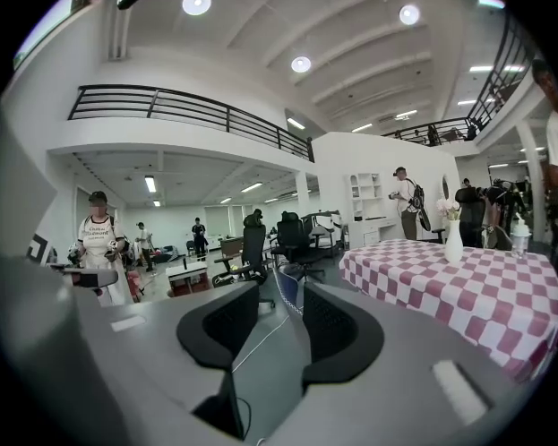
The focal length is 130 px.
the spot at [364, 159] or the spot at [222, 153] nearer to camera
spot at [222, 153]
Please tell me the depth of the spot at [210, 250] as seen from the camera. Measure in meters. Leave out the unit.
4.28
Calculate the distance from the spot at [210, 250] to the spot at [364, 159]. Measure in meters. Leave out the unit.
5.28
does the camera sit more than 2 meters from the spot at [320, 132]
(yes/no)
Yes.
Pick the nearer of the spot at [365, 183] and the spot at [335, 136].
spot at [365, 183]
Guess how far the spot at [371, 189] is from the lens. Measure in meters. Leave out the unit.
2.68
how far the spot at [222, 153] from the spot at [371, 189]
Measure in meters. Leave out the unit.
3.18
